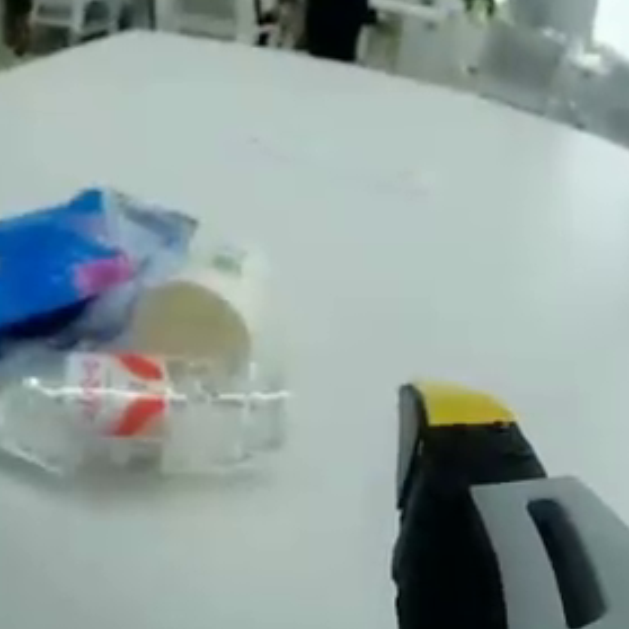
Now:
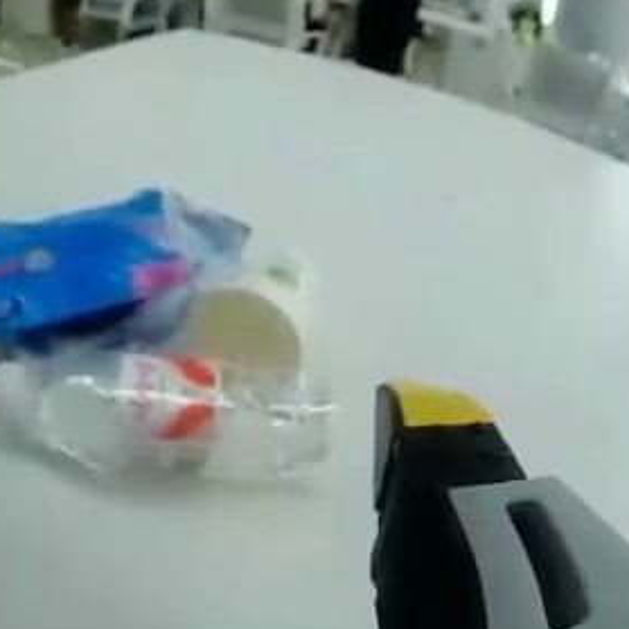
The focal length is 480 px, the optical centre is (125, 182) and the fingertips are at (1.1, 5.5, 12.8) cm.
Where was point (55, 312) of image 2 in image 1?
[2, 316]
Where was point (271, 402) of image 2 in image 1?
[221, 392]
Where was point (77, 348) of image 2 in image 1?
[27, 351]
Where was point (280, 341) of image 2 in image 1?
[227, 331]
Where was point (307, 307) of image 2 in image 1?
[254, 295]
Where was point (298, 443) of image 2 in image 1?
[254, 432]
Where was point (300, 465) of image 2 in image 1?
[257, 455]
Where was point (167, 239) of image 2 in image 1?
[107, 237]
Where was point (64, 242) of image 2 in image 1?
[7, 247]
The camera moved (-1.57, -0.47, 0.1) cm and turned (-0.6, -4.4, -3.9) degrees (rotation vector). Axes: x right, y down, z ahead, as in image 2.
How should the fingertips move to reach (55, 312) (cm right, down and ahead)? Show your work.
Match in image 1: (2, 316)
Lens distortion: too large to triangulate
Depth ~ 26.4 cm
Right of the camera ~ -4.0 cm
Down from the camera ~ 7.4 cm
From the fingertips = (right, down, depth) - fingertips = (-4.0, 7.4, 26.4) - (1.1, 5.5, 12.8) = (-5.1, 1.9, 13.6) cm
Between the fingers? no
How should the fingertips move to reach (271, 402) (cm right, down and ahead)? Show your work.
Match in image 1: (221, 392)
Lens distortion: too large to triangulate
Depth ~ 20.2 cm
Right of the camera ~ 6.9 cm
Down from the camera ~ 10.4 cm
From the fingertips = (right, down, depth) - fingertips = (6.9, 10.4, 20.2) - (1.1, 5.5, 12.8) = (5.8, 4.9, 7.4) cm
Between the fingers? no
